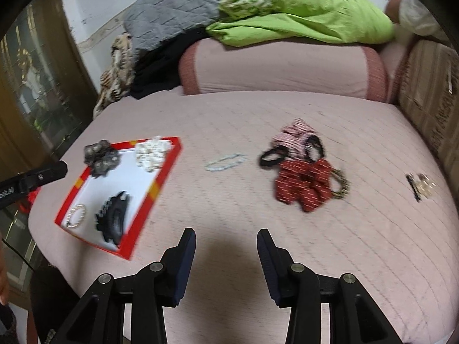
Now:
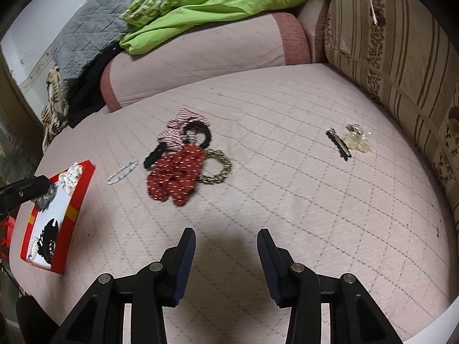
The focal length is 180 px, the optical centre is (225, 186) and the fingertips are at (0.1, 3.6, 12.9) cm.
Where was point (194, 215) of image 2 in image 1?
[319, 223]
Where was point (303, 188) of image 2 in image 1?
[396, 217]
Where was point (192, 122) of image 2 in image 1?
[311, 135]
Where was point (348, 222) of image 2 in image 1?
[418, 247]
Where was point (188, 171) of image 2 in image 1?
[325, 183]
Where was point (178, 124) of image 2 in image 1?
[297, 132]
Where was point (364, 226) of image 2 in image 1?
[426, 252]
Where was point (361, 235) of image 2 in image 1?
[423, 258]
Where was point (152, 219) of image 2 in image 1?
[277, 219]
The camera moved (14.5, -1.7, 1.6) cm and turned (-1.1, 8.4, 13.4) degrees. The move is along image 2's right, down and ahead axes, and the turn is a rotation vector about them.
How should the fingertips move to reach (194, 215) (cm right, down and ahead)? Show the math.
Match in image 1: (319, 223)
Lens distortion: too large to triangulate
Depth by eye ~ 21.9 cm
Right of the camera ~ -3.9 cm
Down from the camera ~ 3.7 cm
Offset = (right, down, depth) - fingertips = (-3.9, 3.7, 21.9) - (0.1, 3.6, 12.9) = (-4.0, 0.1, 9.0) cm
Between the fingers? no
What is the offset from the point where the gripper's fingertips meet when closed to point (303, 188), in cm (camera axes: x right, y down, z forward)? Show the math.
Match in image 1: (396, 217)
Lens distortion: too large to triangulate
Depth by eye ~ 20.2 cm
Right of the camera ~ 9.4 cm
Down from the camera ~ 0.2 cm
Offset = (right, down, depth) - fingertips = (9.4, 0.2, 20.2) - (0.1, 3.6, 12.9) = (9.3, -3.4, 7.3) cm
Between the fingers? no
